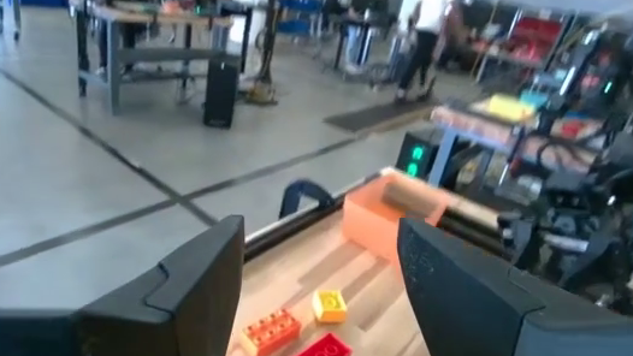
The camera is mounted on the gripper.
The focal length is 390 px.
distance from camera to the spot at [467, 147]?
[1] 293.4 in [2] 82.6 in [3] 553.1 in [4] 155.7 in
2
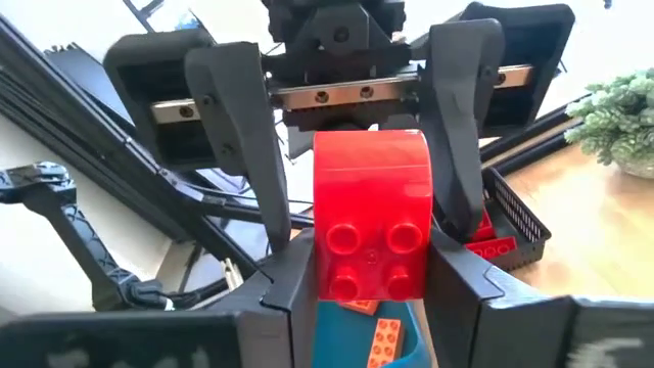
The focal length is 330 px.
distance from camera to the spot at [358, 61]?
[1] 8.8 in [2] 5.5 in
2
